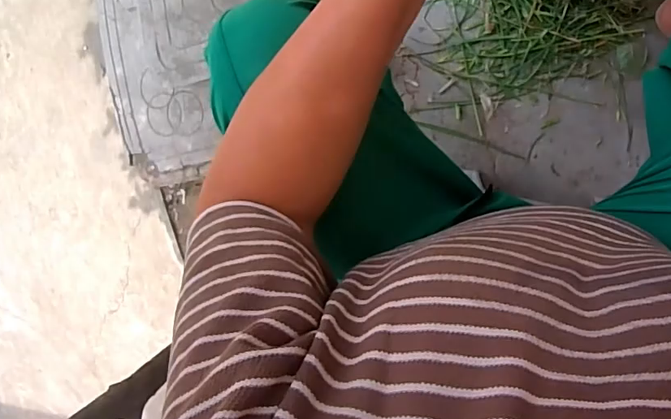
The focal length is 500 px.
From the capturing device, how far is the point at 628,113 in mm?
743

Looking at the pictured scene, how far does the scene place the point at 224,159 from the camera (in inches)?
12.84

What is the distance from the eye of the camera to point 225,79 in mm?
364

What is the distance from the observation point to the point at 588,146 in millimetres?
781

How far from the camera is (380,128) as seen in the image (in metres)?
0.411

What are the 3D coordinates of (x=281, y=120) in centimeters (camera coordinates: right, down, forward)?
(-3.4, -5.3, 30.4)

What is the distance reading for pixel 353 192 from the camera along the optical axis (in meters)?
0.404

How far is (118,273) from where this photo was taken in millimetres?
1910

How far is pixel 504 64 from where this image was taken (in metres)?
0.773

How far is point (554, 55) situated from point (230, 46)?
1.949 feet

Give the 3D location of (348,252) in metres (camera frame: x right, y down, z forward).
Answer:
(0.010, 0.035, 0.411)

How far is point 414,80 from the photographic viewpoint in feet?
2.686

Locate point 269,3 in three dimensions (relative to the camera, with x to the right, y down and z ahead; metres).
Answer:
(-0.058, -0.156, 0.366)
